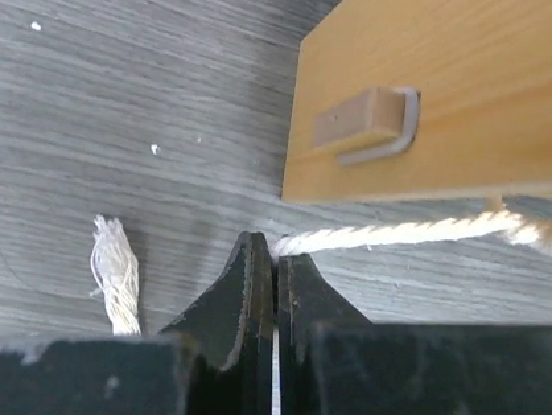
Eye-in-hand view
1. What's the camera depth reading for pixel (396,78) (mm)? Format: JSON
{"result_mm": 114}
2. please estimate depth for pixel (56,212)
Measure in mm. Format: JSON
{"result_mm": 171}
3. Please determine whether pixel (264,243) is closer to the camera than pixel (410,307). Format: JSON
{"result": true}
